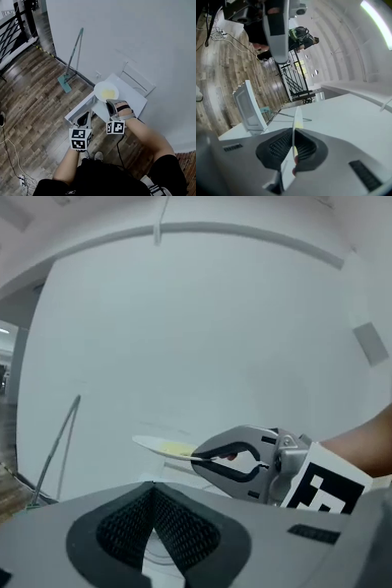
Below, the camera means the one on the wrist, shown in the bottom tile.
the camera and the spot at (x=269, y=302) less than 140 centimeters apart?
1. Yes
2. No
1

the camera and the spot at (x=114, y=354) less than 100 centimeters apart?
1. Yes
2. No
1

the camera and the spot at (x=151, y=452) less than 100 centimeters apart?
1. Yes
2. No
1

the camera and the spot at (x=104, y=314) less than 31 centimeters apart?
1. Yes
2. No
2

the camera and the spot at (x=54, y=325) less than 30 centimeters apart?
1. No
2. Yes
1

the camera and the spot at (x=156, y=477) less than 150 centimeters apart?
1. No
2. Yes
2

